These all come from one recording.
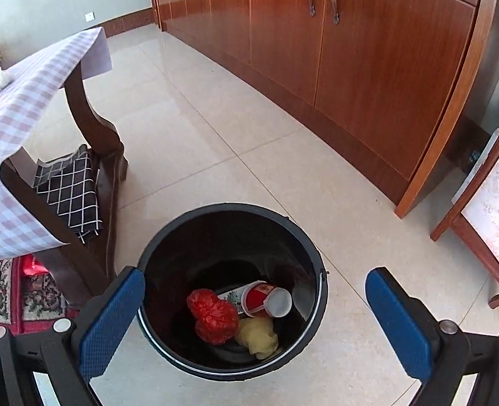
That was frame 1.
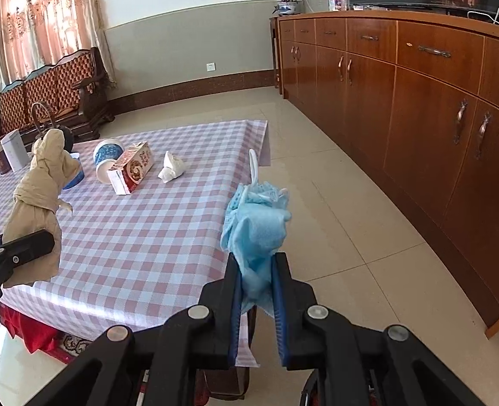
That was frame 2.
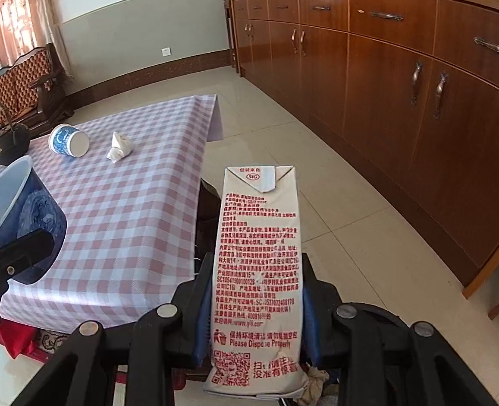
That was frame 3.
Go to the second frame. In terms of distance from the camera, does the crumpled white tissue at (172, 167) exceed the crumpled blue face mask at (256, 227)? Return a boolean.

true

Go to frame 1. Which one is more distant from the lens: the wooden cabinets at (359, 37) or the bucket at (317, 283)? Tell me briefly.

The wooden cabinets is the more distant one.

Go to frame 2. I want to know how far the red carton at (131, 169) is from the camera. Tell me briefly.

43.6 cm from the camera.

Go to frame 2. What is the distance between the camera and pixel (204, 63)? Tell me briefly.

Maybe 244.8 cm.

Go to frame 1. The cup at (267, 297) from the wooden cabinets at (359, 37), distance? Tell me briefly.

Around 59.9 cm, point to point.

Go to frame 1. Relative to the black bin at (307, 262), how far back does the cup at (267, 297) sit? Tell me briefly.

About 8.0 cm further away.

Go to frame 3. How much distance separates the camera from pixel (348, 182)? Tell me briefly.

I'd estimate 100.8 cm.

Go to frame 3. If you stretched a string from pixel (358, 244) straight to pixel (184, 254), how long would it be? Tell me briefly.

approx 65.4 cm

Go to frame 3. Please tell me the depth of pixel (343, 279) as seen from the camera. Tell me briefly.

The camera is 70.5 cm from pixel (343, 279).

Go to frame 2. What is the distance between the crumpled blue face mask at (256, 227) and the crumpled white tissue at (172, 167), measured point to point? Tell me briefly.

Estimated: 36.1 cm.

